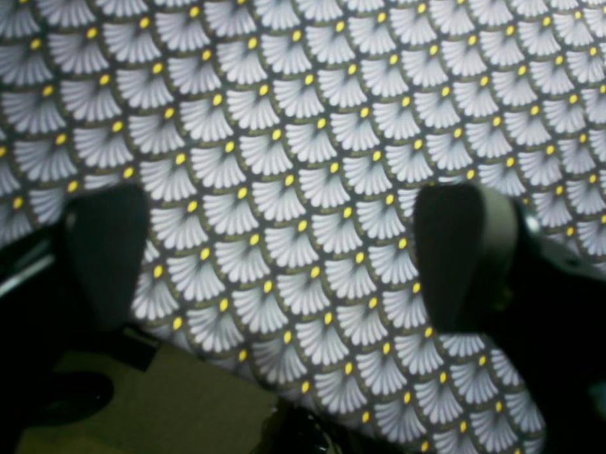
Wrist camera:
The direct distance between the spot at (478, 63) and the floor at (140, 408) works out to one hundred three centimetres.
Comparing the floor at (140, 408) with the spot at (187, 46), the nearer to the camera is the spot at (187, 46).
In camera coordinates, the spot at (478, 63) has a depth of twenty-four centimetres.
The scene depth at the spot at (310, 278) is twenty centimetres.
